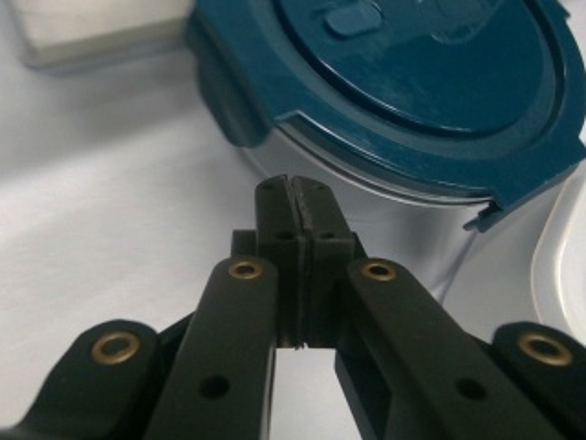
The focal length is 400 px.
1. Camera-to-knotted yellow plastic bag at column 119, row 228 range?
The camera can't see the knotted yellow plastic bag from here.
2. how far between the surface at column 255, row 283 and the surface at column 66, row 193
About 11.3 cm.
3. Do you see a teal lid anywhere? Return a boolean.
true
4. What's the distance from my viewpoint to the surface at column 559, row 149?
That's 14.6 cm.
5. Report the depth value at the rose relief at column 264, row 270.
I can't spot any rose relief.
